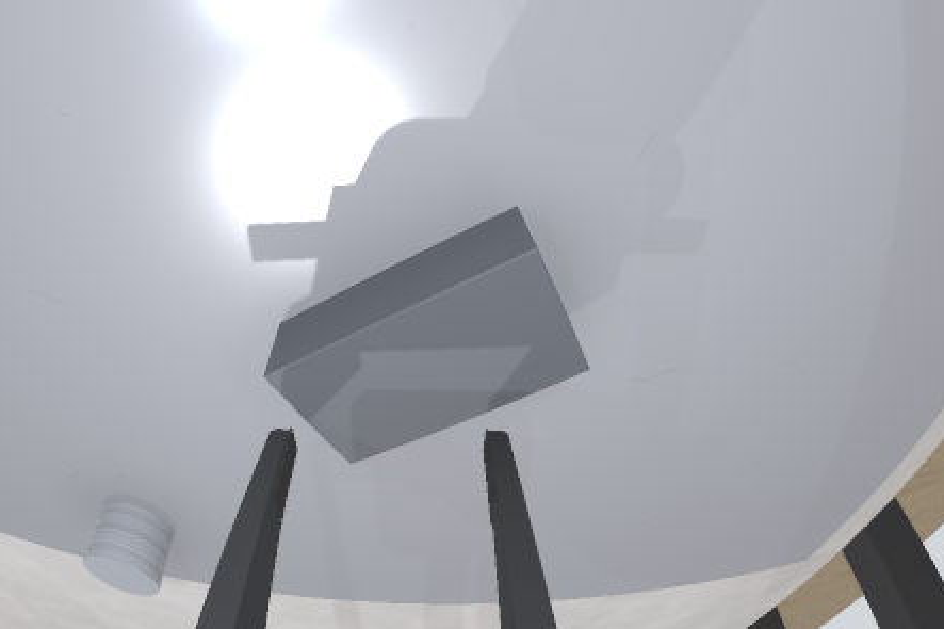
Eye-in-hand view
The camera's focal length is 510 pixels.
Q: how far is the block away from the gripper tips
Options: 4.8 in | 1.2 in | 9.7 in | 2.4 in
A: 1.2 in
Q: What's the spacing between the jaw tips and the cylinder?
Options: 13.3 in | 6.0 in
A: 6.0 in
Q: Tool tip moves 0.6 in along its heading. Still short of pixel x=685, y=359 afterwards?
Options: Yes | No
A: Yes
